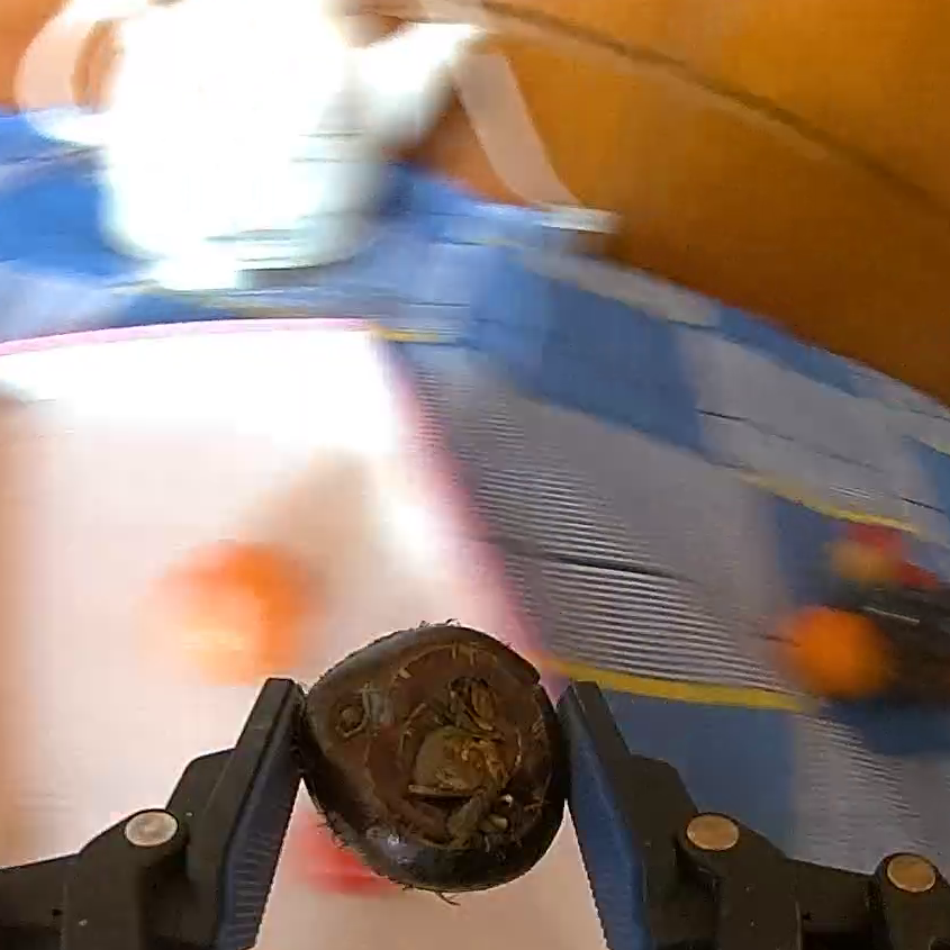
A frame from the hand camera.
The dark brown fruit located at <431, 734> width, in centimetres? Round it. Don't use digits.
four centimetres

